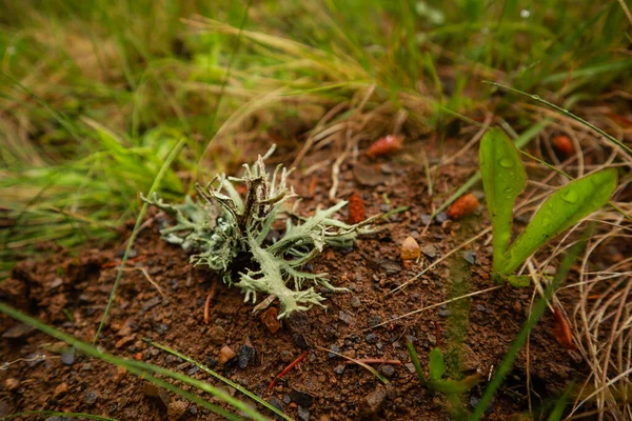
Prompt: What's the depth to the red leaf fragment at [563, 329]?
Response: ~16.3 cm

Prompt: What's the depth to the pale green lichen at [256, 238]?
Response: ~16.9 cm

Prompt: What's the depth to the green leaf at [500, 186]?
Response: ~15.7 cm

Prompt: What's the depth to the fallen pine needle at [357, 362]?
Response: ~15.6 cm

